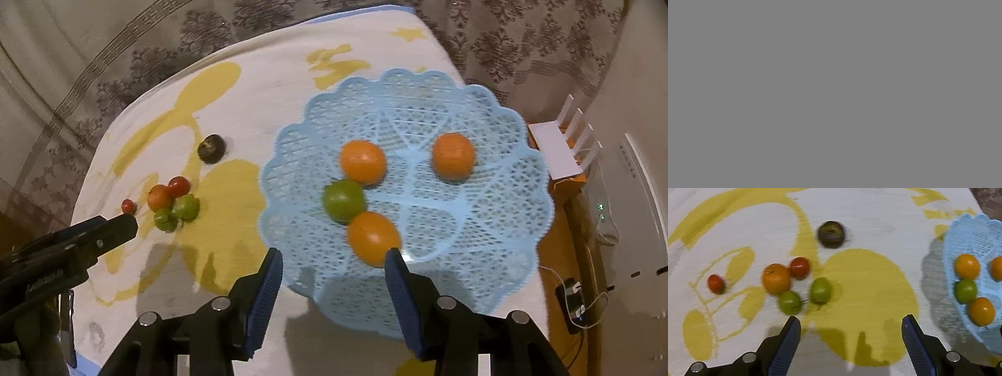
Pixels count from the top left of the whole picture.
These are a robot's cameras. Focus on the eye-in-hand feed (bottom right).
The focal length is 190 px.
Prompt: Jaw opening for the dark fruit at (830, 234), in m? Tell me briefly.
Response: I'd estimate 0.039 meters.

Prompt: What's the depth to the dark fruit at (830, 234), in m? Tell me briefly.
Response: Somewhere near 0.251 meters.

